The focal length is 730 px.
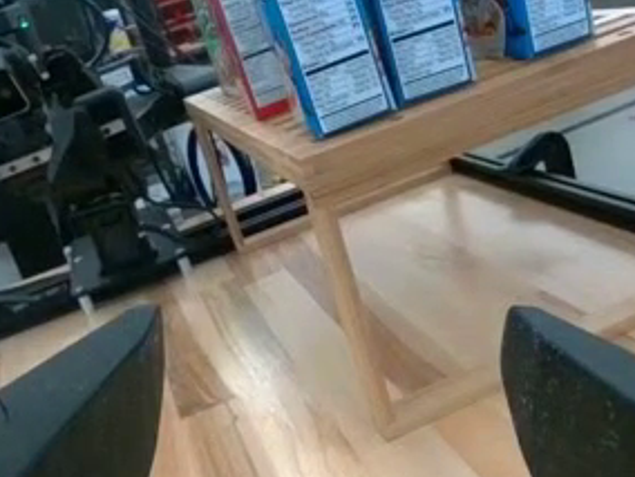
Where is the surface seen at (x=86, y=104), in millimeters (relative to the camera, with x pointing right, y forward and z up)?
(-182, 554, 106)

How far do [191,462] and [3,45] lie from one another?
37.6 centimetres

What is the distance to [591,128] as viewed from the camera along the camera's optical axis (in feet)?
11.820

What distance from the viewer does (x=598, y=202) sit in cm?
60.4

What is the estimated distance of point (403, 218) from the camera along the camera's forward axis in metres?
0.730

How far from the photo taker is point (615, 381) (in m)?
0.081

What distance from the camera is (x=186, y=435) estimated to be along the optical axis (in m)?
0.474

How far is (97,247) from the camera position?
0.771m

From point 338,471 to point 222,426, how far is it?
0.344 feet

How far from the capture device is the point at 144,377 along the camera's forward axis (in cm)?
9.2

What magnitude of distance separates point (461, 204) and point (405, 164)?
0.367 meters

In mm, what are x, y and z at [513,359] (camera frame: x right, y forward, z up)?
(27, 105, -17)

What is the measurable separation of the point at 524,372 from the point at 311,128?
0.950 ft

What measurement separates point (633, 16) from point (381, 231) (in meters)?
0.335

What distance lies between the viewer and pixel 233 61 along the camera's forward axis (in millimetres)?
528

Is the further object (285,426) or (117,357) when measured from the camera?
(285,426)

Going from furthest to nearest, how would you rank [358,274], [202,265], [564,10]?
[202,265]
[358,274]
[564,10]

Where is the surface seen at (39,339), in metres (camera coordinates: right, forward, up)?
(-0.278, 0.703, -0.100)

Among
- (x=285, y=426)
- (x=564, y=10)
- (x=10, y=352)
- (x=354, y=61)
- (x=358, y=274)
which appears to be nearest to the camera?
(x=354, y=61)

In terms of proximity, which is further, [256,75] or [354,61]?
[256,75]

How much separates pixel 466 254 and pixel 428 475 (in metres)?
0.269

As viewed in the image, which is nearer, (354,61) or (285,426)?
(354,61)

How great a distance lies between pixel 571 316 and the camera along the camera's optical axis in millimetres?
483
